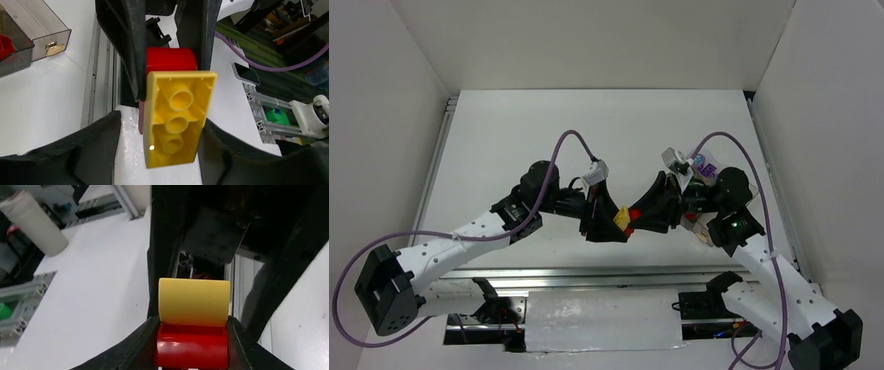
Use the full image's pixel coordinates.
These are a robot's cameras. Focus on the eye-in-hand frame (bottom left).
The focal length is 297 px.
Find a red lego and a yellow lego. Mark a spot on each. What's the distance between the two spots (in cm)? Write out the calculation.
Red lego: pixel (192, 346), depth ≈ 12.8 cm
Yellow lego: pixel (194, 300), depth ≈ 13.2 cm
Difference in the image plane ≈ 1.9 cm
Depth difference = 13.2 - 12.8 = 0.4 cm
Distance = √(difference in the image plane² + depth difference²) = √(1.9² + 0.4²) = 1.9 cm
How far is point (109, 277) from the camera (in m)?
0.72
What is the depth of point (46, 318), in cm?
70.1
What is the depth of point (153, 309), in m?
0.17
